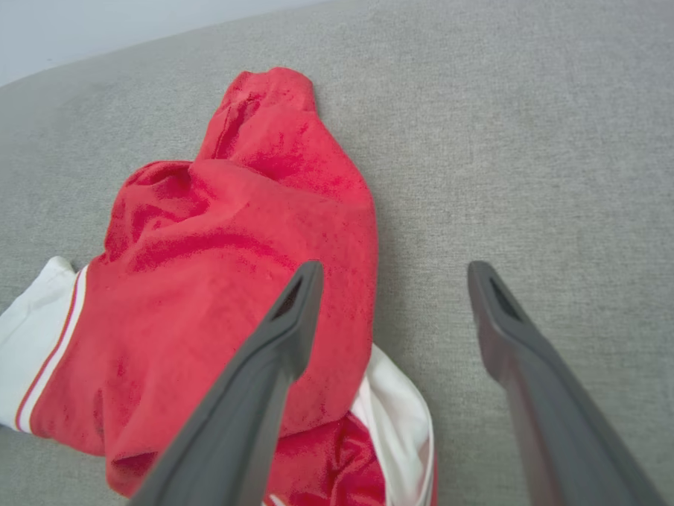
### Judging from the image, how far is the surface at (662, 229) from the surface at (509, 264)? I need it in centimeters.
7.7 centimeters.

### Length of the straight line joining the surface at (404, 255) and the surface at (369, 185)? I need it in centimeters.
5.3 centimeters.

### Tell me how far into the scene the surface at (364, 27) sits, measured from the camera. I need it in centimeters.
31.2 centimeters.

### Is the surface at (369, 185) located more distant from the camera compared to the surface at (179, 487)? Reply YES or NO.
YES.

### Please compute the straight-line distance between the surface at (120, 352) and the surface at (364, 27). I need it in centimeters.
30.4 centimeters.

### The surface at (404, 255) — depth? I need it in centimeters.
19.7 centimeters.

